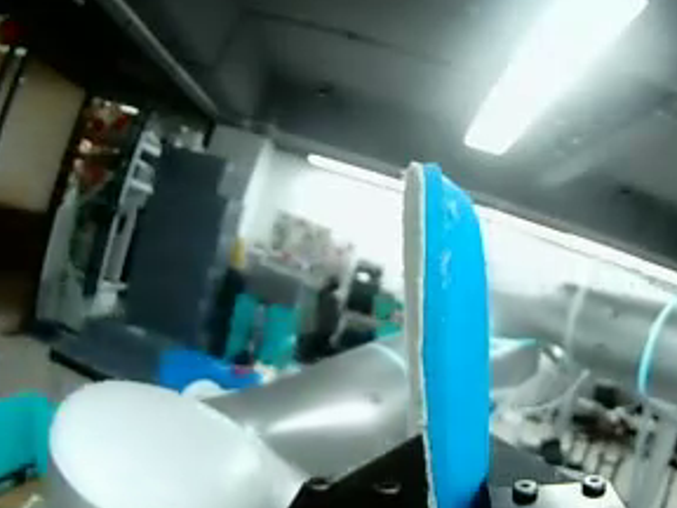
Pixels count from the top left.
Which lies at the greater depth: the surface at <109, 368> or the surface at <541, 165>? The surface at <541, 165>.
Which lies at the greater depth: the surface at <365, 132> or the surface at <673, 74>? The surface at <365, 132>.
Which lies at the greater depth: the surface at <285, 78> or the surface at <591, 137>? The surface at <285, 78>.
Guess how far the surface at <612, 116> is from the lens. 296 centimetres.
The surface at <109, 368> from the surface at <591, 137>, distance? 342 centimetres.
